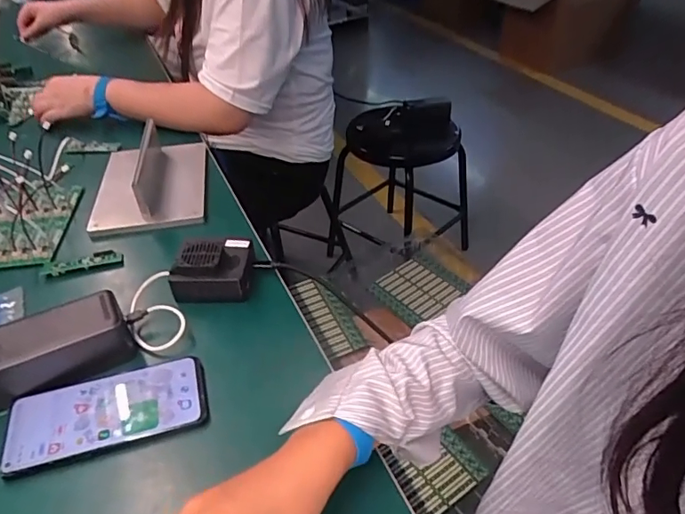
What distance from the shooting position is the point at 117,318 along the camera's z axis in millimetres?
444

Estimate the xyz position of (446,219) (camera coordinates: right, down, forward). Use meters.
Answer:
(0.330, -0.121, 1.589)

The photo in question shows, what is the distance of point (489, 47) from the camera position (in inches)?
91.66

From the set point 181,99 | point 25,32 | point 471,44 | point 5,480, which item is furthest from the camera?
point 471,44

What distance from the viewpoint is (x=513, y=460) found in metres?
0.358

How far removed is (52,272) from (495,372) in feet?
1.558

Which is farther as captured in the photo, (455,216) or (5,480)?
(455,216)

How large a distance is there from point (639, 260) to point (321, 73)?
0.775 metres

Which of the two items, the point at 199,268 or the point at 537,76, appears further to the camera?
the point at 537,76

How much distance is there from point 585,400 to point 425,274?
0.738m

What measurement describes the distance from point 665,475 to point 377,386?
0.579 feet

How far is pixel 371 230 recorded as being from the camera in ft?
5.675

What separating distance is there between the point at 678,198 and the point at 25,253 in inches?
24.27

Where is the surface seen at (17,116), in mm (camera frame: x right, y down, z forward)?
(-544, -236, 833)

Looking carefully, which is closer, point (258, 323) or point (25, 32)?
point (258, 323)

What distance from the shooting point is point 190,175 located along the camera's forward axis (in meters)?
0.680

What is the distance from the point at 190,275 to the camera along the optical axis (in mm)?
500

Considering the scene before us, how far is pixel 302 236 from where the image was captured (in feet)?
4.926

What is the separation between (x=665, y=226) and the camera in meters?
0.237

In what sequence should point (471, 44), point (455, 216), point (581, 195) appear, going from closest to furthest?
1. point (581, 195)
2. point (455, 216)
3. point (471, 44)

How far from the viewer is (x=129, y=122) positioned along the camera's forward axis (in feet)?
2.649

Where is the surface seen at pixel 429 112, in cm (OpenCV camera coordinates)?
(22.8, -38.0, 131.0)

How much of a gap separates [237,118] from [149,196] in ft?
0.816
